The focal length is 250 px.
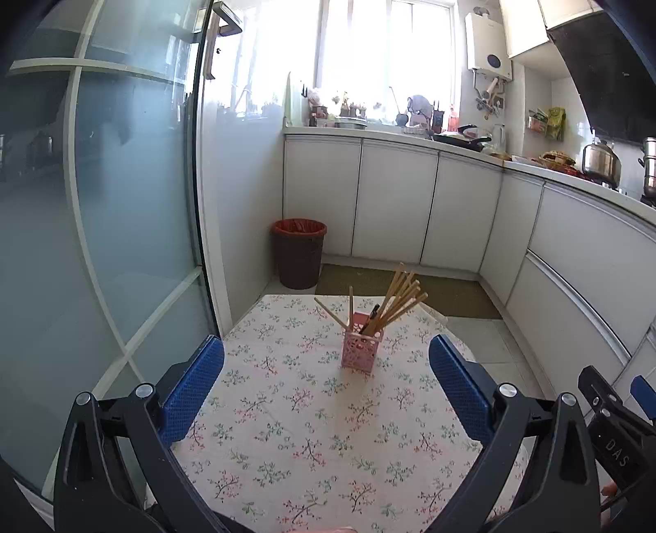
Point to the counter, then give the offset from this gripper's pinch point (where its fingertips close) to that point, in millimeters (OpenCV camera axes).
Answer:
[287,431], offset (-68, 245, 233)

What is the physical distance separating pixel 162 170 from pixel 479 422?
45.5cm

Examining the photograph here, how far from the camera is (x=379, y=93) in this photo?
1531 millimetres

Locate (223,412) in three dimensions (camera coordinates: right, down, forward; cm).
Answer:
(-18.9, 26.3, 37.6)

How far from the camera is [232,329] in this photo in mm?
641

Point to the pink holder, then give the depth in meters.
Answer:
[362, 345], 0.476 meters

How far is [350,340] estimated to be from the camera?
480mm

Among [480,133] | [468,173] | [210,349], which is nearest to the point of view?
[210,349]

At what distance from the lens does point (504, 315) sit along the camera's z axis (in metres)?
1.068

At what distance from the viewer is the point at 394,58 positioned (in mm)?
1377

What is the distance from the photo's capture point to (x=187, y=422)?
70 millimetres

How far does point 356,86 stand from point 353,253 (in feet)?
4.200

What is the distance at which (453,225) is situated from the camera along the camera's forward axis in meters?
1.269

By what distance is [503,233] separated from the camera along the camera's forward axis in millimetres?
1099

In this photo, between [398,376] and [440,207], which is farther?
[440,207]

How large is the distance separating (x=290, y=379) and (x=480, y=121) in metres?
2.011

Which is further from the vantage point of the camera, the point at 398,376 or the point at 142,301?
the point at 398,376

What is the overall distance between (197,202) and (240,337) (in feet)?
1.068

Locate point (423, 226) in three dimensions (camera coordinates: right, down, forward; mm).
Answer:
(524, -225, 1301)
